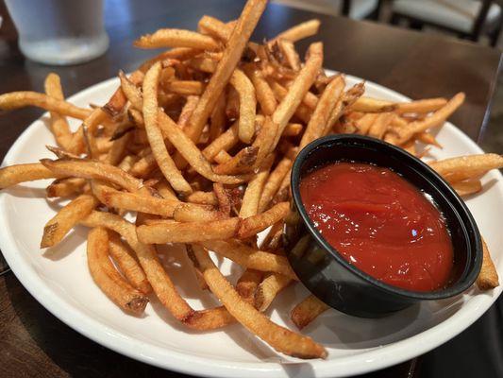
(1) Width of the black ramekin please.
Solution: about 0.069 m
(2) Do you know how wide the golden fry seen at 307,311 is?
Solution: about 0.008 m
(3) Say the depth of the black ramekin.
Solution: about 0.215 m
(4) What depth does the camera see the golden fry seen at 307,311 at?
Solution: about 0.230 m
